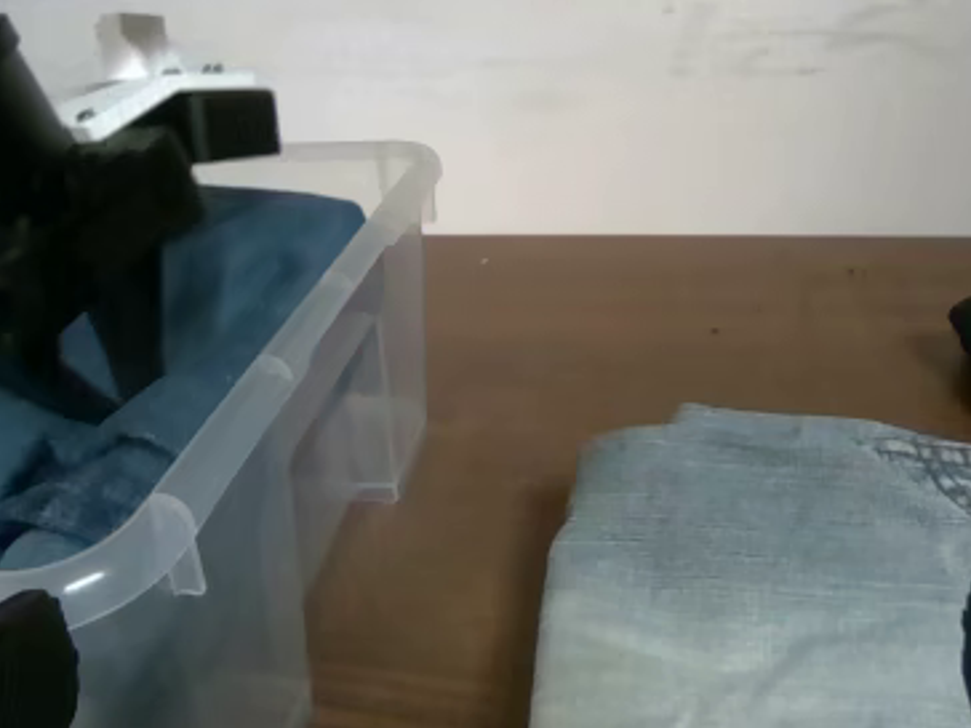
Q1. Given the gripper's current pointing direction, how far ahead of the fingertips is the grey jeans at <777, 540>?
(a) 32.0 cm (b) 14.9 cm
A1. (b)

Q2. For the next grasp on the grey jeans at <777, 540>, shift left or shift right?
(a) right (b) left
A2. (a)

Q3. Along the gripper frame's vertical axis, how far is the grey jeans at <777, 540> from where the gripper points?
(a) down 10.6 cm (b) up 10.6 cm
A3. (a)

